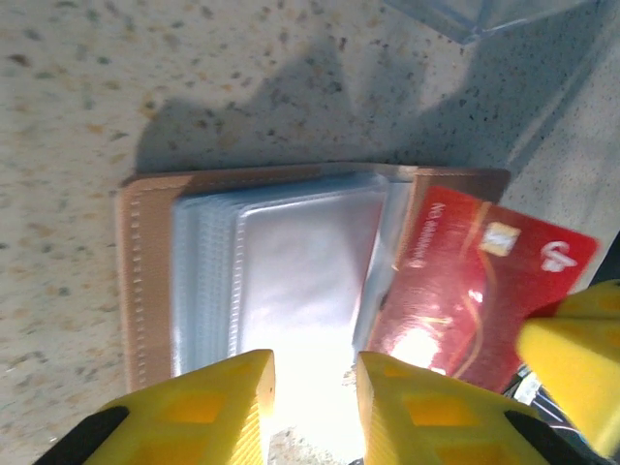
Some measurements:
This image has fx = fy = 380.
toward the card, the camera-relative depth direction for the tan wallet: farther
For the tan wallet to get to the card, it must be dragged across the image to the right.
